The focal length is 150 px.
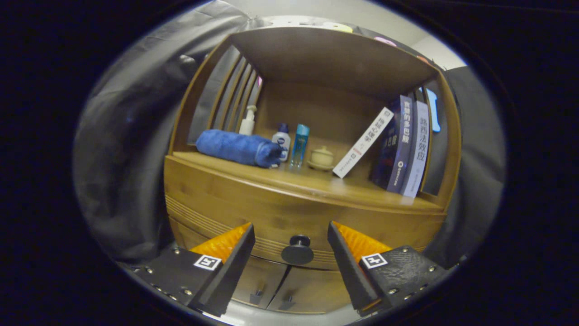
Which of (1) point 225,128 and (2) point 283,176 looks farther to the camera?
(1) point 225,128

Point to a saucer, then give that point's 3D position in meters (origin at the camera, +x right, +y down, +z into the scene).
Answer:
(321, 168), at (0.079, -0.003, 0.414)

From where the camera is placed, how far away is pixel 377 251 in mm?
79

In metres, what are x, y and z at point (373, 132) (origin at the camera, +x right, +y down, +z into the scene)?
(0.195, -0.103, 0.315)

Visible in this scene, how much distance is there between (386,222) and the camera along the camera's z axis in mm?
165

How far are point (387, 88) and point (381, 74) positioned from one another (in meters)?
0.088

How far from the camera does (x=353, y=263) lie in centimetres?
7.2

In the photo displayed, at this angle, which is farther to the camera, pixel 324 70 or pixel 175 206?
pixel 324 70

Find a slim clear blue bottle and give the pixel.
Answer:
(300, 143)

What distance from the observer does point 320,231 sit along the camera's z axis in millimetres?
172

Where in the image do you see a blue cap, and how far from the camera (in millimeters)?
[283,127], 450 millimeters

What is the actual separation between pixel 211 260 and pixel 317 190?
148mm

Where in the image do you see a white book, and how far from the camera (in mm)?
[363, 142], 326 mm

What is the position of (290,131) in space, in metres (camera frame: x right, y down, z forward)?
(-0.012, -0.156, 0.514)

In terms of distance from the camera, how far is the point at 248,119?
0.435 metres

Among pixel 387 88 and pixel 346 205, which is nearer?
pixel 346 205

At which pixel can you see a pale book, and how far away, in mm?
(419, 151), 221 mm

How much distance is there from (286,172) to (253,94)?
0.420 meters

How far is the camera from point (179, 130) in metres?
0.211

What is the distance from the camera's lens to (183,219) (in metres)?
0.182

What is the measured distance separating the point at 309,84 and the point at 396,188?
0.504m

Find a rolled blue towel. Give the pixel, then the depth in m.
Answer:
(239, 147), 0.249 m

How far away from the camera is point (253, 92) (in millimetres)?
481
